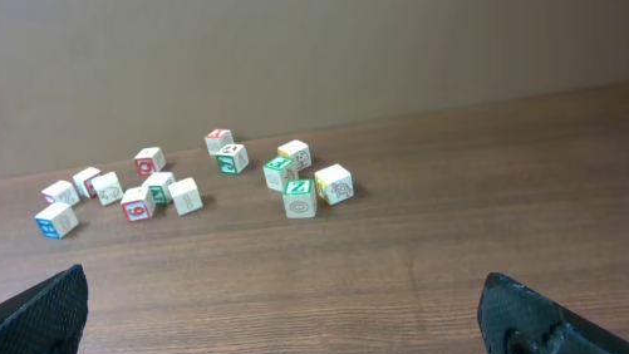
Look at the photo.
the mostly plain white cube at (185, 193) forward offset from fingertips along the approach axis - 337 millimetres.
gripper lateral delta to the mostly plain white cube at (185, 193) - 117 millimetres left.
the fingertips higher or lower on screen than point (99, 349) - Higher.
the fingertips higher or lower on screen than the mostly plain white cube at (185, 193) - Lower.
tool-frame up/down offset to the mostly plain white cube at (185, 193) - 181 millimetres down.
